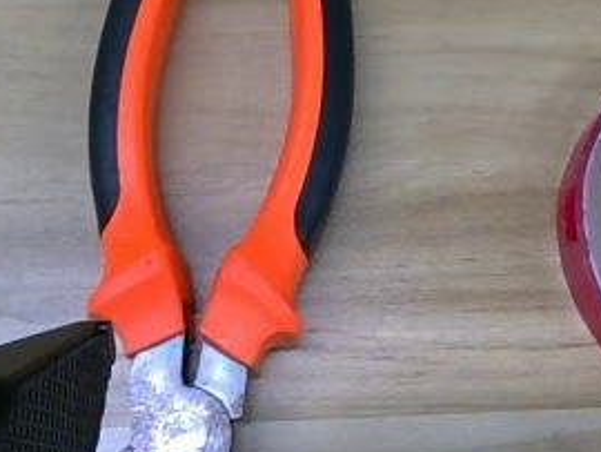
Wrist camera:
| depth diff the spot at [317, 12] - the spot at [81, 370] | 0.102 metres |
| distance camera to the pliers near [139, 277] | 0.181 metres |
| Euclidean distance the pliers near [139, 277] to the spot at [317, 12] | 0.070 metres |
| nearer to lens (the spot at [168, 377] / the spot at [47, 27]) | the spot at [168, 377] |
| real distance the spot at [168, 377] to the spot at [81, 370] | 0.085 metres |
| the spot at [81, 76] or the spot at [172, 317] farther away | the spot at [81, 76] |
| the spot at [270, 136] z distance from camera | 0.207 metres |
